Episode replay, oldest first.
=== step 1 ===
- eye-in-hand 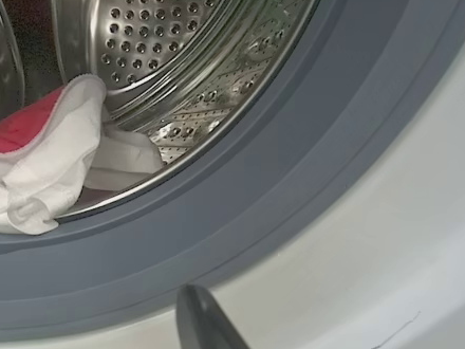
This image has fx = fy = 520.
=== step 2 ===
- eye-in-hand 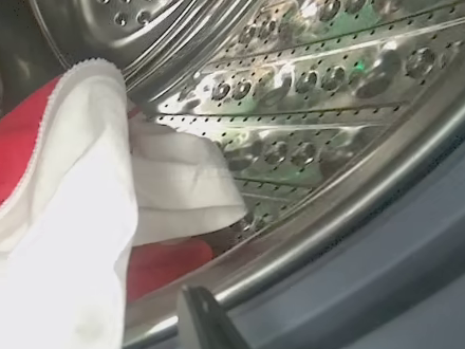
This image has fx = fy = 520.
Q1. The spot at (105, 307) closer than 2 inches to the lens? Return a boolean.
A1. False

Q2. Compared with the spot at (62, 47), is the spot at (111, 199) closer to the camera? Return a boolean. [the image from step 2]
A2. True

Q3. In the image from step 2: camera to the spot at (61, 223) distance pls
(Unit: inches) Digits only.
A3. 5.4

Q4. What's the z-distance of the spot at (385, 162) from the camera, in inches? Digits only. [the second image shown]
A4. 5.8

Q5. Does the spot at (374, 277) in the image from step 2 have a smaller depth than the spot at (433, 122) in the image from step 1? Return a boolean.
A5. True

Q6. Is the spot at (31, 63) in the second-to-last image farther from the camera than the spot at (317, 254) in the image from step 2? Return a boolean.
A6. True

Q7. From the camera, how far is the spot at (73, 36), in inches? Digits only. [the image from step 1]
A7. 19.6

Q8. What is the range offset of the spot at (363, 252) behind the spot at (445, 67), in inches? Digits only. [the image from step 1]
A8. 1.4

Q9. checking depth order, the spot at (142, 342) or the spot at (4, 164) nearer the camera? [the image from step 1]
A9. spot at (142, 342)

